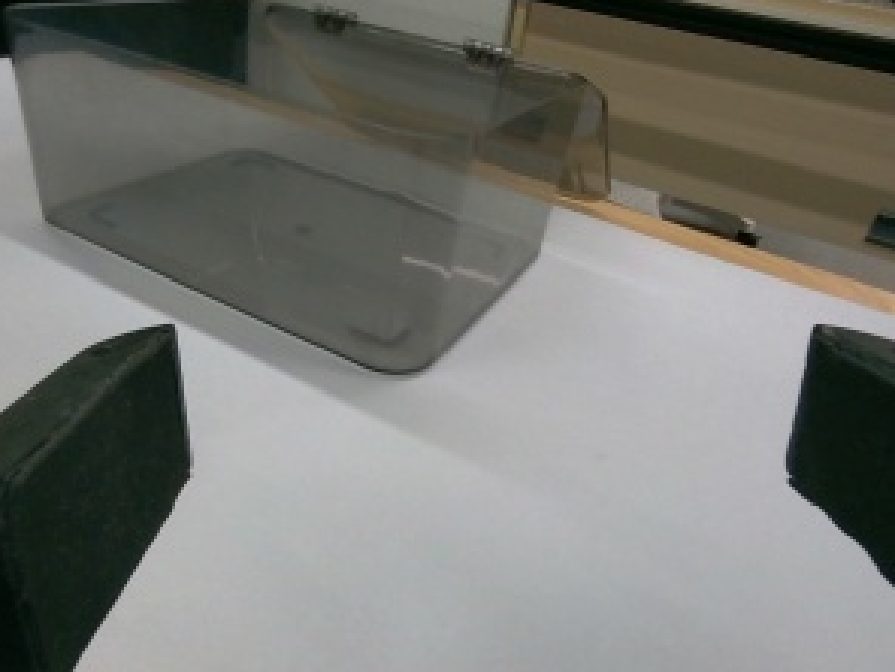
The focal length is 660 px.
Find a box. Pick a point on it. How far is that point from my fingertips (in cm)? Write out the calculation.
Where the fingertips would meet: pixel (480, 346), depth ≈ 11.2 cm
Box: pixel (315, 161), depth ≈ 22.9 cm
Forward = object depth - fingertip depth = 22.9 - 11.2 = 11.7 cm
Right of the fingertips ≈ -4.8 cm
Down from the fingertips ≈ -5.7 cm
Distance = √(forward² + right² + down²) = √(11.7² + (-4.8)² + (-5.7)²) = 13.9 cm
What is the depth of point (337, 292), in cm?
25.2
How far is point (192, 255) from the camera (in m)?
0.283
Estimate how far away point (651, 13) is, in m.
1.018
